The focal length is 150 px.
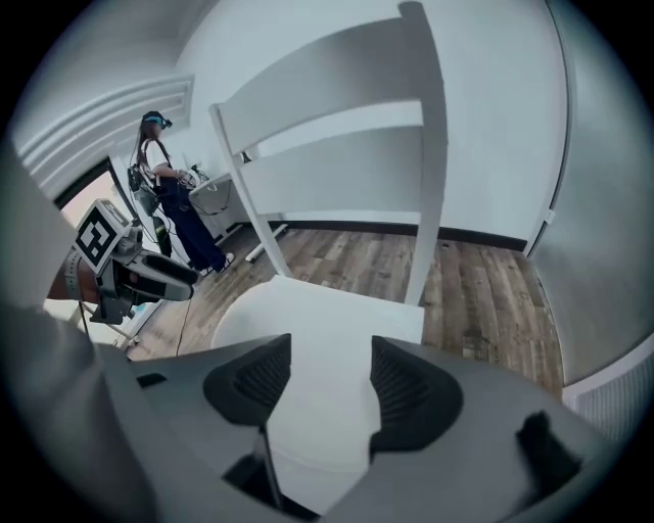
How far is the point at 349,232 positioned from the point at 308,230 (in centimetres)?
46.7

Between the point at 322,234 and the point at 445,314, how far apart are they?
46.15 inches

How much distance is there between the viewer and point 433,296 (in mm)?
735

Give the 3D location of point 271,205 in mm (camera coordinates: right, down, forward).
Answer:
(-116, -112, 294)

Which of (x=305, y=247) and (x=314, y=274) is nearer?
(x=314, y=274)

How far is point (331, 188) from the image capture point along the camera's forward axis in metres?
0.225

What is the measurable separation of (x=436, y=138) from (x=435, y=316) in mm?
797

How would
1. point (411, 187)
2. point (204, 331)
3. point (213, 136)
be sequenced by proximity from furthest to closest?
point (213, 136)
point (204, 331)
point (411, 187)

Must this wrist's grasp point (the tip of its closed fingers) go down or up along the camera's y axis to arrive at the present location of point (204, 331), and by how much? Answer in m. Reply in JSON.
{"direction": "down", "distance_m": 0.494}

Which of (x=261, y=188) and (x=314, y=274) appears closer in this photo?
(x=261, y=188)

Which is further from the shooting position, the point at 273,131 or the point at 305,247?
the point at 305,247

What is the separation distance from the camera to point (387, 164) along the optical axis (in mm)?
172

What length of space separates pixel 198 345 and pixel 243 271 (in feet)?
2.479

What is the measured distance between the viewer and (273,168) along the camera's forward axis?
0.780 ft

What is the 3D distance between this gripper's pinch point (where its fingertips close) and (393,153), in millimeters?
212

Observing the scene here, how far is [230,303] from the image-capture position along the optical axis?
1.096 m

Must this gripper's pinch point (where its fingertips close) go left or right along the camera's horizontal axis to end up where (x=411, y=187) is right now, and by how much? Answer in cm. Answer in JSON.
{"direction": "right", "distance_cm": 11.6}

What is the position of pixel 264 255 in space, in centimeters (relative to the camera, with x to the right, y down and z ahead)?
(-63.8, -4.6, 147.5)

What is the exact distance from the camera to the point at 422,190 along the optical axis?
0.565ft

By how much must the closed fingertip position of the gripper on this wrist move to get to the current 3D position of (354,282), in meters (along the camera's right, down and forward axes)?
(0.170, 0.084, 0.841)

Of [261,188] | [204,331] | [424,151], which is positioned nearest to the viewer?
[424,151]

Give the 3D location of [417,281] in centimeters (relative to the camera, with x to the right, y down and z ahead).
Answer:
(16.9, 4.0, 26.7)

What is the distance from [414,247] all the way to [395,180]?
1.029 meters

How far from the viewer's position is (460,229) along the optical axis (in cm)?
93.2

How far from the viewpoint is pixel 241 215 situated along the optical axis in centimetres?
207.8

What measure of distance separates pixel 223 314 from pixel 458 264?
172.7cm

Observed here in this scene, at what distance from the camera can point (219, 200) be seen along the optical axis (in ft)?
6.064
